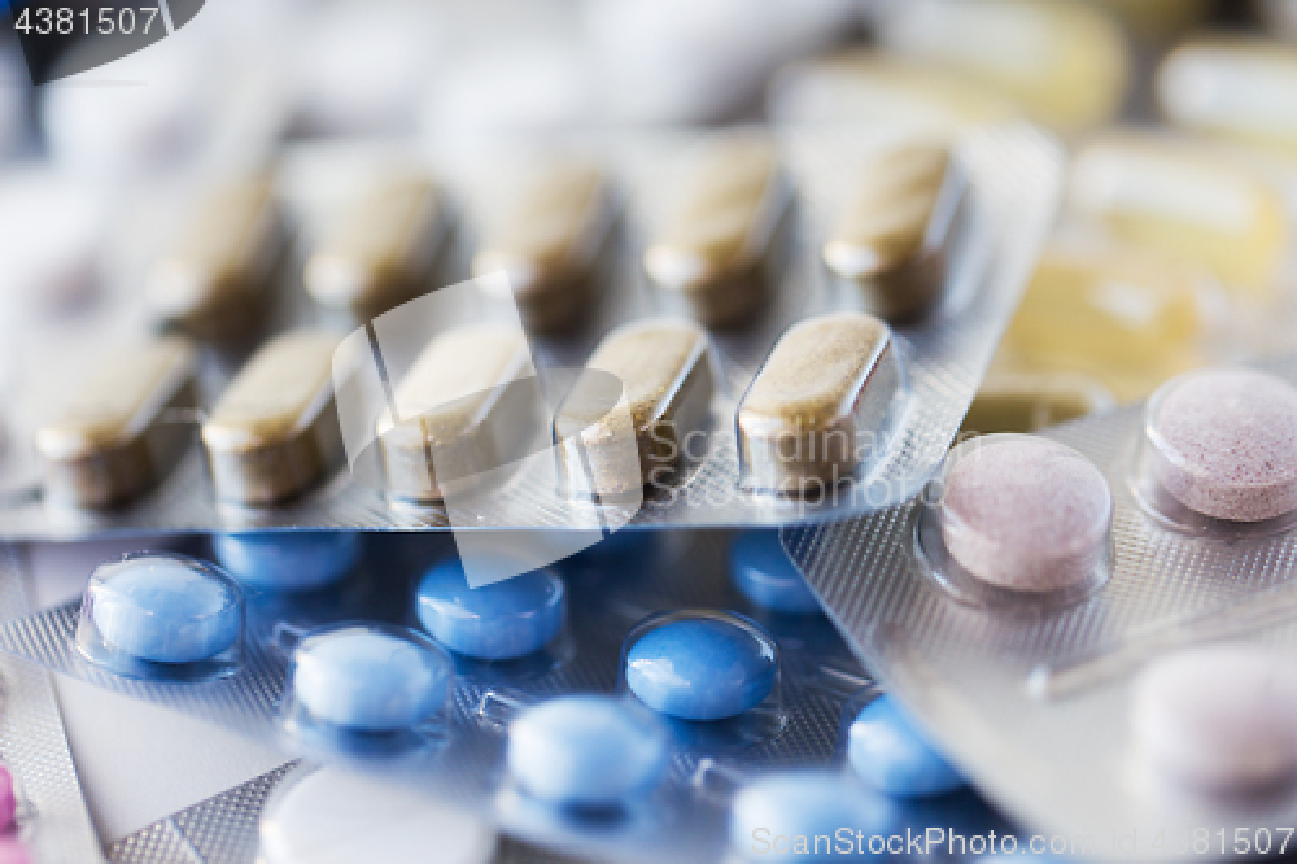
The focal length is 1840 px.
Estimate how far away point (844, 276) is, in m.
0.114
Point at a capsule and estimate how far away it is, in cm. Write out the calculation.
Position in the image: (1184, 206)
Edge pixels: (1075, 159), (1282, 250)
Size in the image = √((1282 − 1075)² + (250 − 159)²) = 226 px
Actual size ≈ 1.7 cm
Depth = focal length × actual size / size in the image = 1840 × 1.7 / 226 = 13.8 cm
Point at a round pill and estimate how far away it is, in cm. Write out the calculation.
Position in the image: (367, 823)
Edge pixels: (263, 816), (494, 836)
Size in the image = √((494 − 263)² + (836 − 816)²) = 232 px
Actual size ≈ 1.2 cm
Depth = focal length × actual size / size in the image = 1840 × 1.2 / 232 = 9.5 cm
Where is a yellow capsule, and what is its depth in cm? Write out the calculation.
Position in the image: (883, 92)
Edge pixels: (771, 84), (1020, 107)
Size in the image = √((1020 − 771)² + (107 − 84)²) = 250 px
Actual size ≈ 2.1 cm
Depth = focal length × actual size / size in the image = 1840 × 2.1 / 250 = 15.5 cm
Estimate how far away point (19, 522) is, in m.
0.112
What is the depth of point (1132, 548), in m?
0.101
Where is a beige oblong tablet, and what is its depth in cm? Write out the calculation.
Position in the image: (722, 232)
Edge pixels: (696, 317), (750, 138)
Size in the image = √((750 − 696)² + (317 − 138)²) = 187 px
Actual size ≈ 1.2 cm
Depth = focal length × actual size / size in the image = 1840 × 1.2 / 187 = 11.8 cm
